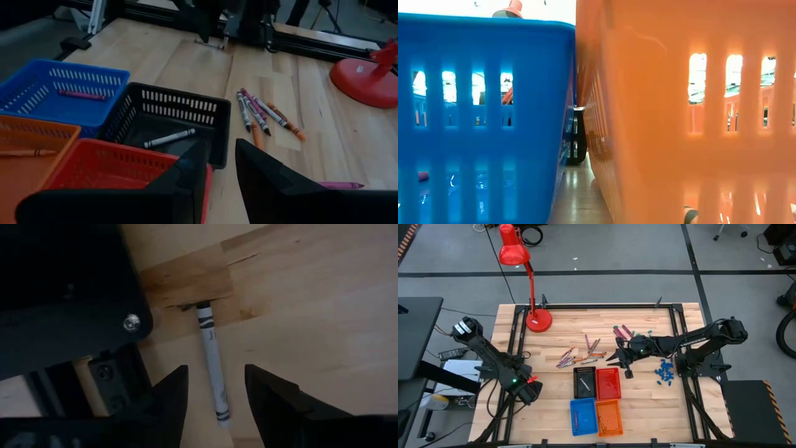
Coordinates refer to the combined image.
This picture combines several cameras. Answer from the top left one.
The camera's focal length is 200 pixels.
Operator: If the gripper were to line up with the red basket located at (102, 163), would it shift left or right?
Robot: left
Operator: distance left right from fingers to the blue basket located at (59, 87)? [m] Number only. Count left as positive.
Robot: 0.250
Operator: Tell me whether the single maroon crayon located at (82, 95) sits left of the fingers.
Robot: yes
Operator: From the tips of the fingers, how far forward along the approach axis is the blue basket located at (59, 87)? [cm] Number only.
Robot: 23.5
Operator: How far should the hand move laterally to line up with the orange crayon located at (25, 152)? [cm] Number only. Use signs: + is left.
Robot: 23.4
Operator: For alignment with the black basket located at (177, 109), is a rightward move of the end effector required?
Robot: no
